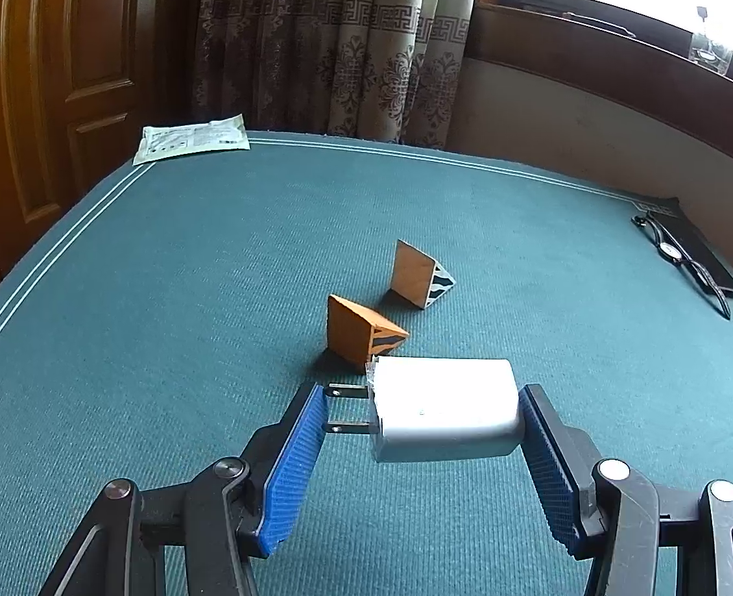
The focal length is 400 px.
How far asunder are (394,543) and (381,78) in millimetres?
685

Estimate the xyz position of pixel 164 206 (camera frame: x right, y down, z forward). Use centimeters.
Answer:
(-19.2, -8.3, 33.3)

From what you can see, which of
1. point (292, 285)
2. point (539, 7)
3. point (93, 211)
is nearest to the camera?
point (292, 285)

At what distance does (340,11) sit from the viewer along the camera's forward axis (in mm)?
604

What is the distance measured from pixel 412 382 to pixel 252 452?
49 millimetres

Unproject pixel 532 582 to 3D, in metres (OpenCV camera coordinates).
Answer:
(0.067, 0.126, 0.131)

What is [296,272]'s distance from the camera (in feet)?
0.915

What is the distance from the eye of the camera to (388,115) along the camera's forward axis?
64.6cm

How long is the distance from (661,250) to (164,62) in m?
1.102

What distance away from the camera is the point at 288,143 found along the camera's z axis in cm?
46.2

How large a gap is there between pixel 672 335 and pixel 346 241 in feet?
0.934

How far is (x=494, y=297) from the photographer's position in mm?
277

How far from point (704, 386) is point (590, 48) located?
542mm

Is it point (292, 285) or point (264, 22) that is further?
point (264, 22)

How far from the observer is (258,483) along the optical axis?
0.074 metres

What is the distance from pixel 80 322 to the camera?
0.218m

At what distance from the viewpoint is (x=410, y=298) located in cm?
26.3

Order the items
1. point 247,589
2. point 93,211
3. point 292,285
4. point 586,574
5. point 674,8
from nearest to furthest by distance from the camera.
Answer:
point 247,589
point 586,574
point 292,285
point 93,211
point 674,8

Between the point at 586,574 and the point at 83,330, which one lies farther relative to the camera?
the point at 83,330

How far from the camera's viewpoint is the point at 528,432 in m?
0.098

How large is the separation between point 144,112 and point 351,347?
0.962 m

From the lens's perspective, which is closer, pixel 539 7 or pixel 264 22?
pixel 539 7

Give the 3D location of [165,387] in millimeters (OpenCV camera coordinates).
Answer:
(-111, 49, 195)
